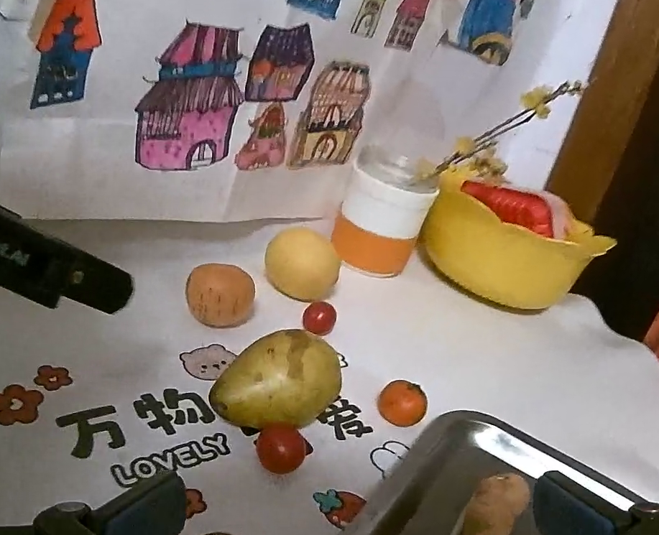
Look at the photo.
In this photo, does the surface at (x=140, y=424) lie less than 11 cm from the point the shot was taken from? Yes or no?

no

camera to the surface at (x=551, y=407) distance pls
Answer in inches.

15.5 in

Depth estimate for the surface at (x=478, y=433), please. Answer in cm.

32.4 cm

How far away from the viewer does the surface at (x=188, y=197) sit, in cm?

40.7 cm

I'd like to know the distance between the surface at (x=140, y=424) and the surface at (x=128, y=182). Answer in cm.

18.8 cm

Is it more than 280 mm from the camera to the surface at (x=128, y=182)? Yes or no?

yes

